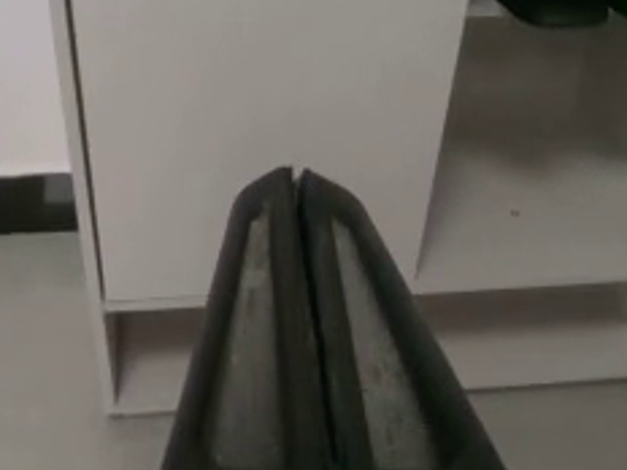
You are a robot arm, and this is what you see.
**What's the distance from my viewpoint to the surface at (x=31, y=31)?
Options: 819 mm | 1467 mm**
819 mm

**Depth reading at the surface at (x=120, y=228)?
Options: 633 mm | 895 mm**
633 mm

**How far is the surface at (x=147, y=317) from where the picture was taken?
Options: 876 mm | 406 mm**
876 mm

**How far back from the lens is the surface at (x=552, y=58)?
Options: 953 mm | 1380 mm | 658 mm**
953 mm

